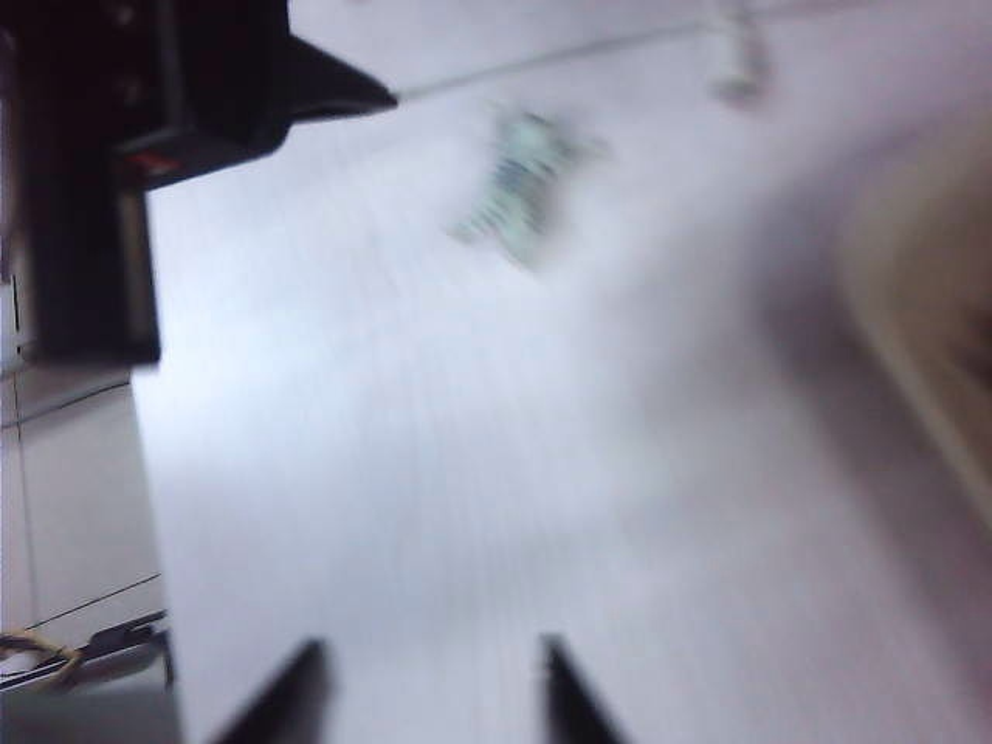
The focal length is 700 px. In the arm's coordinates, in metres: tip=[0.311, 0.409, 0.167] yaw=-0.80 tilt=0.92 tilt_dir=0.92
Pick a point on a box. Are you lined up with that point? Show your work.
Box: pixel (915, 326)
Going straight down, the gripper lands at: (559, 639)
Gap right in the image ≈ 0.110 m
Gap up in the image ≈ 0.091 m
Image right, in the arm's axes = (cos(yaw), sin(yaw)) = (cos(-0.80), sin(-0.80)) = (0.697, -0.717)
Image up, in the arm's axes = (-sin(yaw), cos(yaw)) = (0.717, 0.697)
Move = gap right * image right + gap up * image up = 0.110 * (0.697, -0.717) + 0.091 * (0.717, 0.697) = (0.142, -0.015) m
New position = tip + move = (0.311, 0.409) + (0.142, -0.015) = (0.453, 0.394) m
Distance to move = sqrt(0.142^2 + (-0.015)^2) = 0.143 m
Lined up (within 0.02 m)? 0.143 >= 0.02, so no
